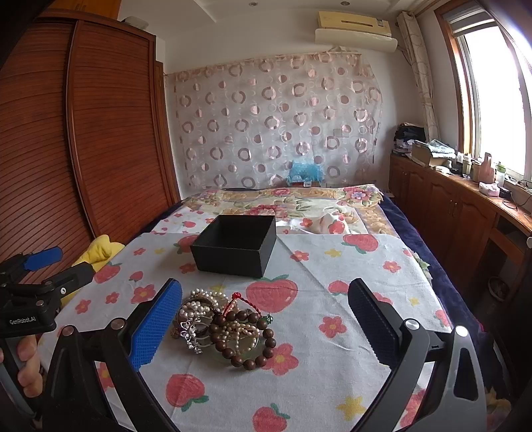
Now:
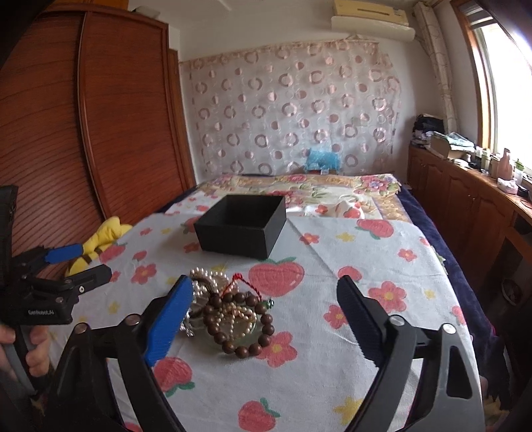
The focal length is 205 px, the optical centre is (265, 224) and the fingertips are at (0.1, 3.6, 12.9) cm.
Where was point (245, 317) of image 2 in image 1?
[248, 333]
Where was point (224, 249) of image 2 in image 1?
[220, 269]
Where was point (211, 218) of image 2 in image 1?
[206, 240]
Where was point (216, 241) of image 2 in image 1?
[212, 262]
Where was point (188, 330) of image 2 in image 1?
[196, 348]
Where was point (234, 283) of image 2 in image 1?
[234, 301]
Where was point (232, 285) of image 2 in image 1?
[232, 303]
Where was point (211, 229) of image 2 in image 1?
[208, 251]
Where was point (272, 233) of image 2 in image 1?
[265, 253]
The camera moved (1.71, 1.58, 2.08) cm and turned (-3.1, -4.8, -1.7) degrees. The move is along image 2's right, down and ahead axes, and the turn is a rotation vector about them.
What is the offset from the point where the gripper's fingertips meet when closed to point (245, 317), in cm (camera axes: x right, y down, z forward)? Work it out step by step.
Match in image 1: (248, 333)
Lens distortion: noticeable, but triangulation still works here
With the camera's turn undone = (248, 333) rotated by (3.1, 4.8, 1.7) degrees = (262, 318)
Shift in x = 262 − 245 = 17 px
Pixels from centre = 262 − 265 = -3 px
Depth = (focal length × move right − pixels from centre × move ahead) / shift = (205 × 1.71 − (-3) × 2.08) / 17 = (350.55 − (-6.24)) / 17 = 356.79 / 17 = 21.0 cm
Right of the camera ≈ -2.2 cm
Down from the camera ≈ 10.3 cm
Offset = (right, down, depth) − fingertips = (-2.2, 10.3, 21.0) − (0.1, 3.6, 12.9) = (-2.3, 6.7, 8.1) cm
Between the fingers? no
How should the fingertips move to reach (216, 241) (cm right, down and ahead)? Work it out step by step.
Match in image 1: (212, 262)
Lens distortion: small
With the camera's turn undone = (212, 262) rotated by (3.1, 4.8, 1.7) degrees = (229, 249)
Shift in x = 229 − 216 = 13 px
Pixels from centre = 229 − 265 = -36 px
Depth = (focal length × move right − pixels from centre × move ahead) / shift = (205 × 1.71 − (-36) × 2.08) / 13 = (350.55 − (-74.88)) / 13 = 425.43 / 13 = 32.7 cm
Right of the camera ≈ -8.0 cm
Down from the camera ≈ 2.8 cm
Offset = (right, down, depth) − fingertips = (-8.0, 2.8, 32.7) − (0.1, 3.6, 12.9) = (-8.1, -0.8, 19.8) cm
Between the fingers? no
